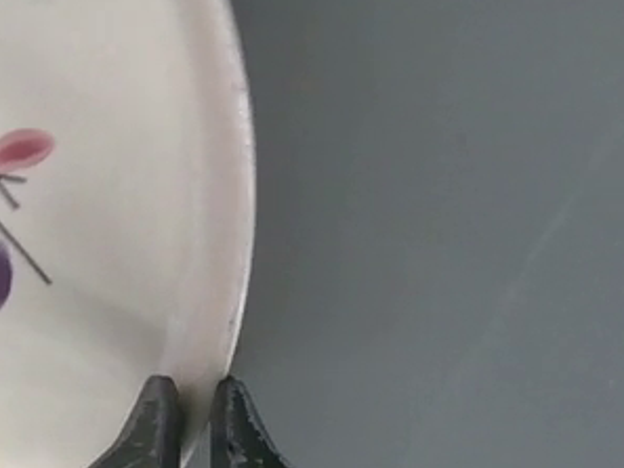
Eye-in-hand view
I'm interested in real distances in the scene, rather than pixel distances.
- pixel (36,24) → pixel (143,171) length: 1.2 in
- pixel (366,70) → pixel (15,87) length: 2.3 in
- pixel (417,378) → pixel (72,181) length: 2.9 in
